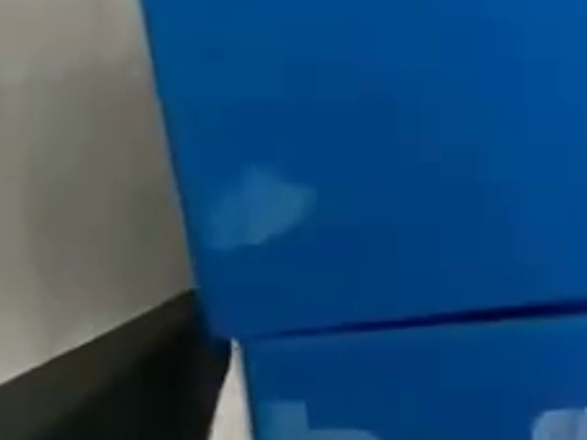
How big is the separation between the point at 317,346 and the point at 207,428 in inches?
1.17

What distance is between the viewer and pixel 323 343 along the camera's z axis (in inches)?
3.13

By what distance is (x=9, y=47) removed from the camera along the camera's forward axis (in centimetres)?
11.2

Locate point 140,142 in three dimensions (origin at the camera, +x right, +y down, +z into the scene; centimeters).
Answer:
(-1.9, -1.0, 11.4)

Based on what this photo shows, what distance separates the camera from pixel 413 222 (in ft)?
0.246

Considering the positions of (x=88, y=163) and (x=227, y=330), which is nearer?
(x=227, y=330)

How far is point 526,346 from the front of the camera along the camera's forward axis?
0.077 m

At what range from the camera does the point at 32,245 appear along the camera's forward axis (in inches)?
4.76

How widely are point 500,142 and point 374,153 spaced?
0.037 ft

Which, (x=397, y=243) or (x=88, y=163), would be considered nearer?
(x=397, y=243)

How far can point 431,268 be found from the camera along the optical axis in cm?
7.6

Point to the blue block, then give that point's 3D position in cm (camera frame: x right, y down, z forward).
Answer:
(521,220), at (2.1, 0.0, 7.4)

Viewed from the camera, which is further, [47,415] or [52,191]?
[52,191]

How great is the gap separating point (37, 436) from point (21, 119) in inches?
2.16

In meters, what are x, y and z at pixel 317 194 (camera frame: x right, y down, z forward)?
(0.002, -0.002, 0.076)

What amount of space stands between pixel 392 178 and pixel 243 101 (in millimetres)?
15

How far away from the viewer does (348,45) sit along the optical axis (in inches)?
2.82

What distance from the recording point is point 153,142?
0.372 ft
